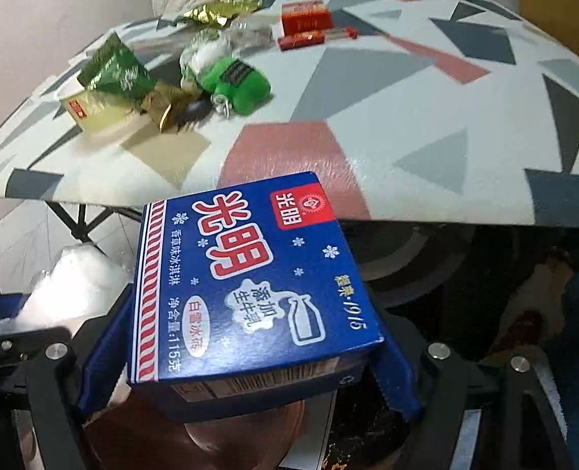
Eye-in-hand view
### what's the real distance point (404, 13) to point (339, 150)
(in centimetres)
Around 31.7 cm, point to point.

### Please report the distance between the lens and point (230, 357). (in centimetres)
Roughly 8.4 cm.

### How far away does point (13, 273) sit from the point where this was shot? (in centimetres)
I'd say 80.3 cm.

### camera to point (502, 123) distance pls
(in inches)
About 6.6 in.

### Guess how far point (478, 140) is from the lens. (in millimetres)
It's about 163 mm away.

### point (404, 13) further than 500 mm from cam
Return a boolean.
false

